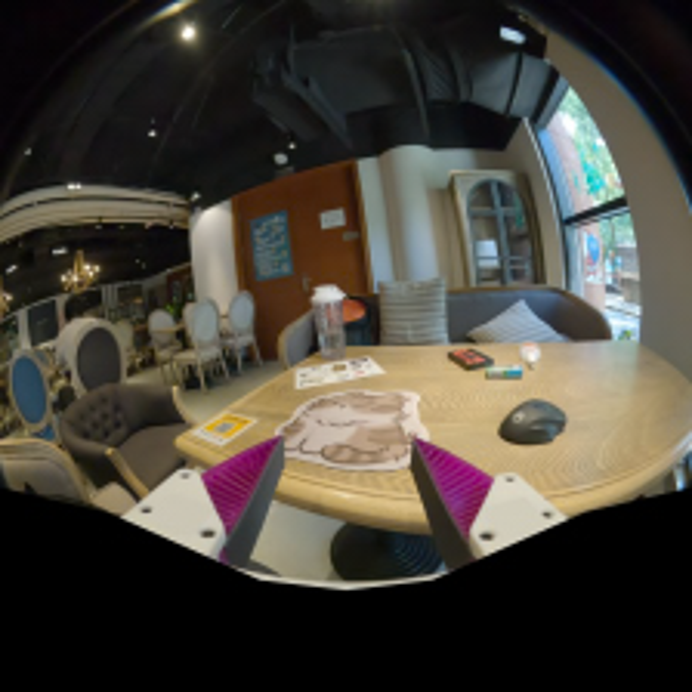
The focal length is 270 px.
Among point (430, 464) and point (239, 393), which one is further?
point (239, 393)

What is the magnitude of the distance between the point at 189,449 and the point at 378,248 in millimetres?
2929

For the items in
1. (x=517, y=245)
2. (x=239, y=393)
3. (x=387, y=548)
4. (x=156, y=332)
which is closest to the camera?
(x=387, y=548)

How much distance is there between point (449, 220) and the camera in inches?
100.89

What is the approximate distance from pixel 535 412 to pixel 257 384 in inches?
116.41

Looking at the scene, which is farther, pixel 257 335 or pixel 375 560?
pixel 257 335

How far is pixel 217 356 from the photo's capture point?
9.904 feet

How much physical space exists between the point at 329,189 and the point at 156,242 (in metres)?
3.882

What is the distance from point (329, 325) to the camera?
0.792 m

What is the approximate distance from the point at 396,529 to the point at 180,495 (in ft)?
0.795

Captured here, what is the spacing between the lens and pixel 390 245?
2.931 m

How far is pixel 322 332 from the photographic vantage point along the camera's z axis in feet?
2.633

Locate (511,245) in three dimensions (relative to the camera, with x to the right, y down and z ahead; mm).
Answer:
(1629, -982, 2177)

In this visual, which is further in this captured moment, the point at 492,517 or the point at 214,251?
the point at 214,251

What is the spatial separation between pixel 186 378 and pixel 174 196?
2.578 m

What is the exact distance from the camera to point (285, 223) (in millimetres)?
3220

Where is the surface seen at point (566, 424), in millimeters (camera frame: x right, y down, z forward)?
(342, 124, 296)

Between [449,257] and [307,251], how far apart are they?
173.0 cm

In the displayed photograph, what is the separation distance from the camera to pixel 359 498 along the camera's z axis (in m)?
0.268

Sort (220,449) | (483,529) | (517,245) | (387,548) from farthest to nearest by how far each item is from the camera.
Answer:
(517,245) → (387,548) → (220,449) → (483,529)

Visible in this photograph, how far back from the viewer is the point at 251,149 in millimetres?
2358

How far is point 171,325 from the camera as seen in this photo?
324.8 centimetres

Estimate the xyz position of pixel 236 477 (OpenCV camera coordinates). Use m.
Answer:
(-0.049, 0.059, 0.103)
